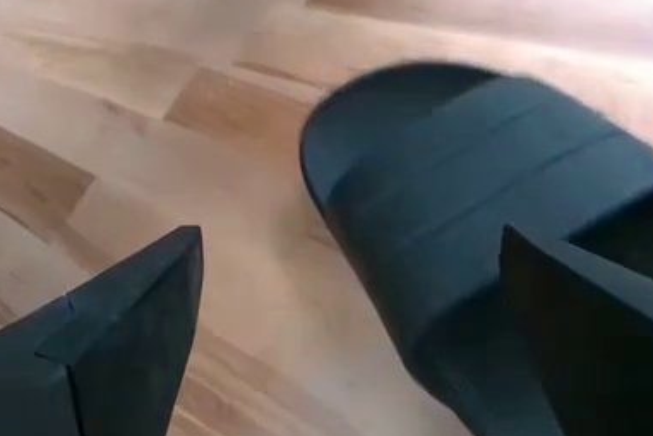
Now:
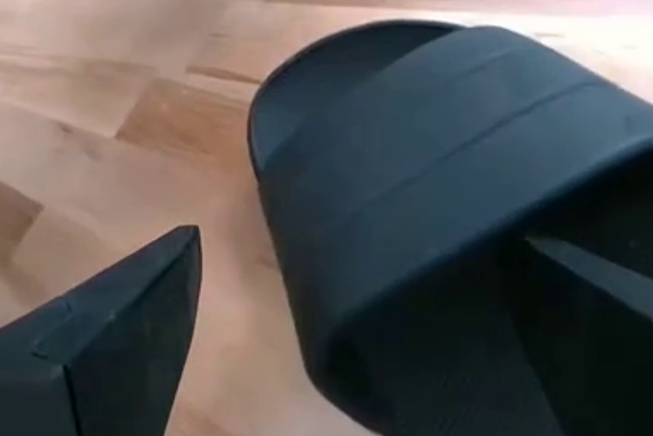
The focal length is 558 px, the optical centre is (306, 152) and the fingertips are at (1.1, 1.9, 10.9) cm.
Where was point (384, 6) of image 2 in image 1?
[417, 23]
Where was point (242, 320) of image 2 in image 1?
[289, 284]
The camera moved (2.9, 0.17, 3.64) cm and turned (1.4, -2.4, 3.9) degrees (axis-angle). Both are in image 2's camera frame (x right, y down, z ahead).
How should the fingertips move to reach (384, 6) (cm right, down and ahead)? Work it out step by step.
Same point in image 1: (417, 23)
Lens distortion: small
With the camera's turn undone = (417, 23) rotated by (-1.4, 2.4, -3.9) degrees = (432, 28)
Shift in x = 432 - 384 = 48 px
Pixels from centre = 432 - 306 = 126 px
Depth = (focal length * move right - pixels from centre * move ahead) / shift = (558 * 2.9 - 126 * 3.64) / 48 = (1618.2 - 458.64) / 48 = 1159.56 / 48 = 24.2 cm
Right of the camera = (x - centre x) * depth / focal length = (384 - 306) * 24.2 / 558 = 3.4 cm
Down from the camera = (y - centre y) * depth / focal length = (6 - 152) * 24.2 / 558 = -6.3 cm
Offset = (right, down, depth) - fingertips = (3.4, -6.3, 24.2) - (1.1, 1.9, 10.9) = (2.3, -8.2, 13.3) cm
Would the fingertips close on that exact spot? no
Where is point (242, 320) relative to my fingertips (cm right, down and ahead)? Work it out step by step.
Same point in image 1: (289, 284)
Lens distortion: small
With the camera's turn undone = (289, 284) rotated by (-1.4, 2.4, -3.9) degrees = (322, 299)
Shift in x = 322 - 242 = 80 px
Pixels from centre = 322 - 306 = 16 px
Depth = (focal length * move right - pixels from centre * move ahead) / shift = (558 * 2.9 - 16 * 3.64) / 80 = (1618.2 - 58.24) / 80 = 1559.96 / 80 = 19.5 cm
Right of the camera = (x - centre x) * depth / focal length = (242 - 306) * 19.5 / 558 = -2.2 cm
Down from the camera = (y - centre y) * depth / focal length = (320 - 152) * 19.5 / 558 = 5.9 cm
Offset = (right, down, depth) - fingertips = (-2.2, 5.9, 19.5) - (1.1, 1.9, 10.9) = (-3.3, 4.0, 8.6) cm
Would the fingertips close on that exact spot? no
